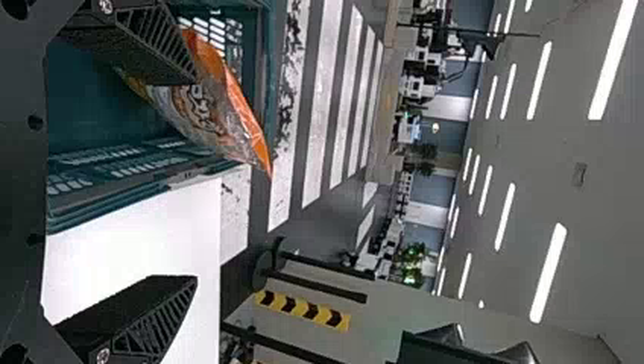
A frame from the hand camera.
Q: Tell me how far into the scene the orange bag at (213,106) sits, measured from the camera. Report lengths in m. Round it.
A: 0.29 metres
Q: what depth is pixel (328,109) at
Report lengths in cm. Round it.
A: 361 centimetres
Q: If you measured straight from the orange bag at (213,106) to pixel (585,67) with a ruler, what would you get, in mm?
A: 4978 millimetres
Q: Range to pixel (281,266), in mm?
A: 3132 millimetres
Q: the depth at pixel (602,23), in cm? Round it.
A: 366 centimetres
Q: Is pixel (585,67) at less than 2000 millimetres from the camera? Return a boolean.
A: false
